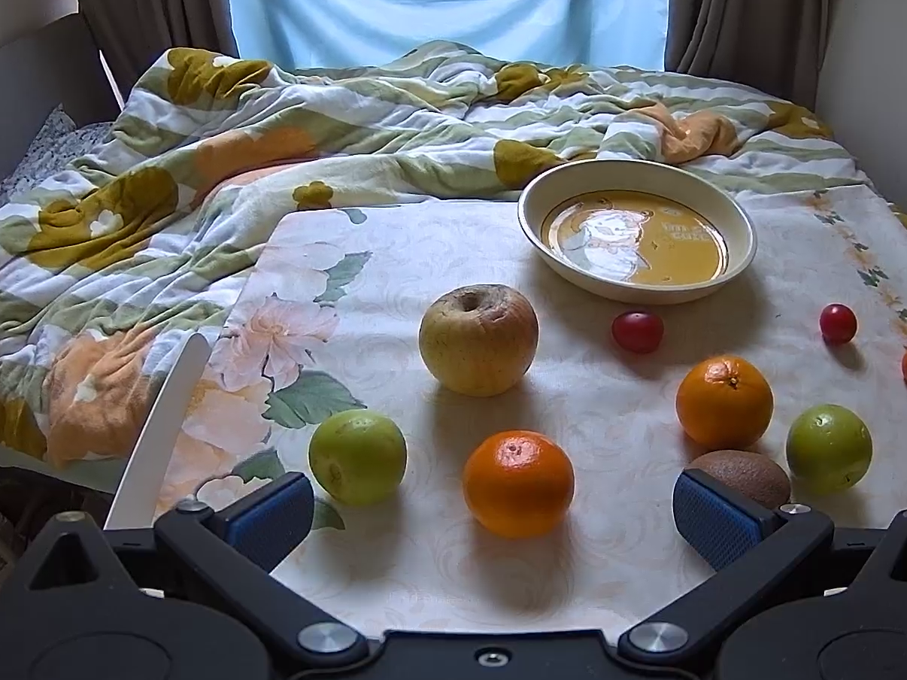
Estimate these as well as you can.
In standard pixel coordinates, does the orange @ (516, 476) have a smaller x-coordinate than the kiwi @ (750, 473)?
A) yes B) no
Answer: A
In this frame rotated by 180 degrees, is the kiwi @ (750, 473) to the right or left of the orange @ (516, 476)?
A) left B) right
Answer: A
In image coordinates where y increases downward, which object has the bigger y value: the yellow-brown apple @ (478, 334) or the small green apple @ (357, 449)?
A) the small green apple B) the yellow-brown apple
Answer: A
